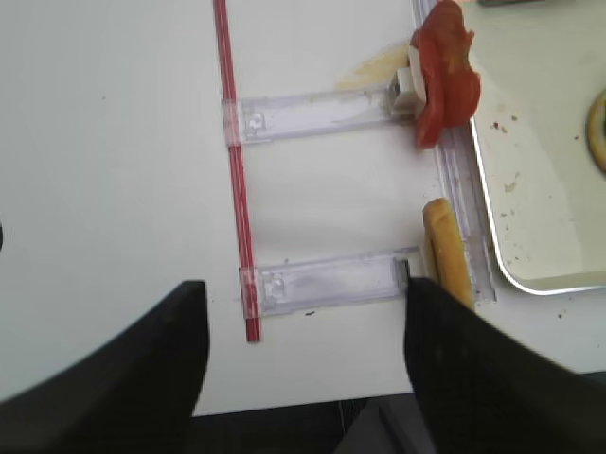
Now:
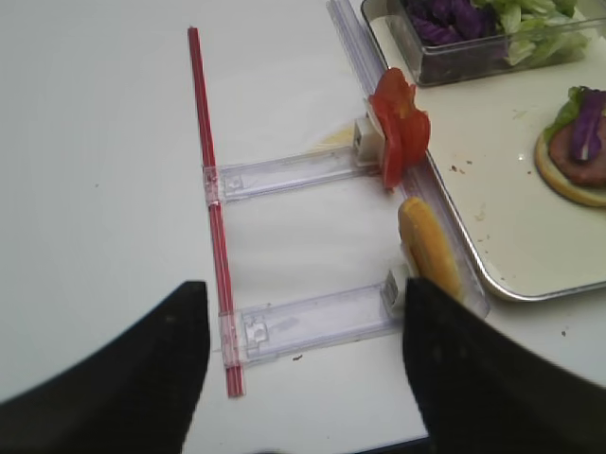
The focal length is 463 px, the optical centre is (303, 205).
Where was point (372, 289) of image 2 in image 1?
[388, 257]
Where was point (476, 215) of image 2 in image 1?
[507, 184]
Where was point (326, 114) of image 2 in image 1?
[363, 36]
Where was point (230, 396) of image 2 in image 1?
[249, 341]
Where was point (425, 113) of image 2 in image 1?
[478, 75]
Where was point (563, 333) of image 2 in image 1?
[560, 316]
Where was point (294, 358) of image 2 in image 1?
[307, 314]
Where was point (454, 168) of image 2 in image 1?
[495, 125]
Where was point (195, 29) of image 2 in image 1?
out of view
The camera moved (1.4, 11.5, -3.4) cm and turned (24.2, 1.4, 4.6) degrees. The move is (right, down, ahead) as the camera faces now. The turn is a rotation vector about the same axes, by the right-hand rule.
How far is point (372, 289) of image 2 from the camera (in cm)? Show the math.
Same point in image 1: (388, 257)
Lens distortion: small
With the camera's turn undone = (388, 257) rotated by (-24.2, -1.4, -4.6) degrees = (401, 470)
Disparity in y = 470 - 289 = 181 px
Pixels from centre = 470 - 205 = 265 px
Depth = (focal length * move down - pixels from centre * move ahead) / disparity = (463 * 11.5 - 265 * (-3.4)) / 181 = (5324.5 - (-901)) / 181 = 6225.5 / 181 = 34.4 cm
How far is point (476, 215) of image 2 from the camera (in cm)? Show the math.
Same point in image 1: (507, 184)
Lens distortion: small
With the camera's turn undone = (507, 184) rotated by (-24.2, -1.4, -4.6) degrees = (512, 370)
Disparity in y = 370 - 215 = 155 px
Pixels from centre = 370 - 205 = 165 px
Depth = (focal length * move down - pixels from centre * move ahead) / disparity = (463 * 11.5 - 165 * (-3.4)) / 155 = (5324.5 - (-561)) / 155 = 5885.5 / 155 = 38.0 cm
